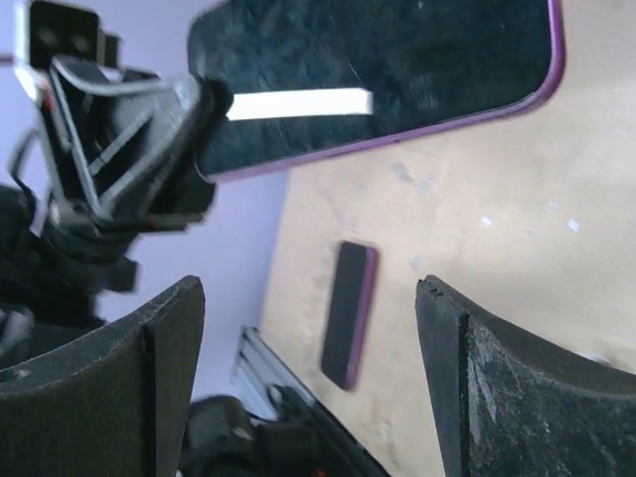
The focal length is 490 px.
Q1. Pick the nearer of pixel <334, 55> and pixel <260, 89>.
A1. Pixel <334, 55>

Q2. Compute the depth of the phone at <380, 50> in camera coordinates. No need to be exact. Spell it out.
A2. Five inches

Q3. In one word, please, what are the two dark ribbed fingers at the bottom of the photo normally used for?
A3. Gripping

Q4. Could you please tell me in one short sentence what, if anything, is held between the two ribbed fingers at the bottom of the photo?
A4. Nothing appears to be held between them.

Q5. From the camera's point of view, is pixel <19, 390> or pixel <391, 161> farther away?
A5. Pixel <391, 161>

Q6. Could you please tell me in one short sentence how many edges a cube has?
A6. A cube has twelve edges.

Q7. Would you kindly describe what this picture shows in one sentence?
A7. Two ribbed gripper fingers reach over a light tabletop, with black machinery at the left beside a dark, pink-edged rectangular object bearing a white strip, and a similar dark object lying on the table.

Q8. From where this photo was taken, how far away is pixel <629, 157>? No need to be exact. Spell it out.
A8. Ten inches

